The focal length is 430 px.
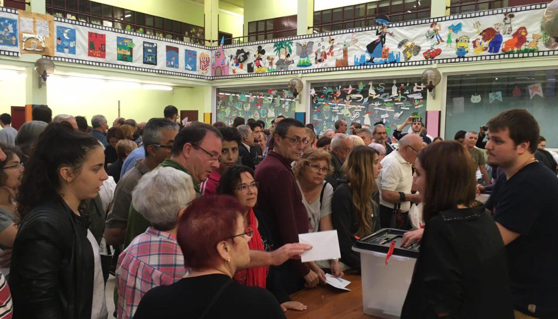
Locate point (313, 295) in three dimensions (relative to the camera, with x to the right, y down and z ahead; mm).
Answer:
(200, 790, 2512)

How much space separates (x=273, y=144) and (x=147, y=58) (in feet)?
32.4

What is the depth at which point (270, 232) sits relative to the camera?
2.68 meters

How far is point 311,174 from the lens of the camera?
3123mm

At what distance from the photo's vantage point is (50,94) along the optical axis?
1336 cm

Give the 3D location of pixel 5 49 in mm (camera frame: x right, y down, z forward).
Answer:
(-5882, -2375, 9305)

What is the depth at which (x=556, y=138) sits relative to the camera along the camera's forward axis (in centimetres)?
872

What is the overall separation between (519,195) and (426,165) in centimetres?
63

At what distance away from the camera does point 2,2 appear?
1185 cm

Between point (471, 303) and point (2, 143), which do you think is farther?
point (2, 143)

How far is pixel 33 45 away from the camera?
9.76 metres

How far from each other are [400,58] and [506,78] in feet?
7.47

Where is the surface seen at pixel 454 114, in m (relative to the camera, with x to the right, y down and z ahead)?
(3.98, -1.02, 9.77)

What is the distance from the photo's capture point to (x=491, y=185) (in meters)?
5.54

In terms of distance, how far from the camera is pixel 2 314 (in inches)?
53.4

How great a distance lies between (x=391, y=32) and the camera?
33.1 ft

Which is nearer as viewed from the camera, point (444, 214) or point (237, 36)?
point (444, 214)

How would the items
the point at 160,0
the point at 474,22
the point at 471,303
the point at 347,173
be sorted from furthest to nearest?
the point at 160,0 > the point at 474,22 > the point at 347,173 > the point at 471,303

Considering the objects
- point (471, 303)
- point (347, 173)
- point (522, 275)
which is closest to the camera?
point (471, 303)

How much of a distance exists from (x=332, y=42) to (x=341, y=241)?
8812 mm

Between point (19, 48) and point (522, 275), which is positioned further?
point (19, 48)

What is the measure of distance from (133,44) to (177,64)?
1.42 metres

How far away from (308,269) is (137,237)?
3.72ft
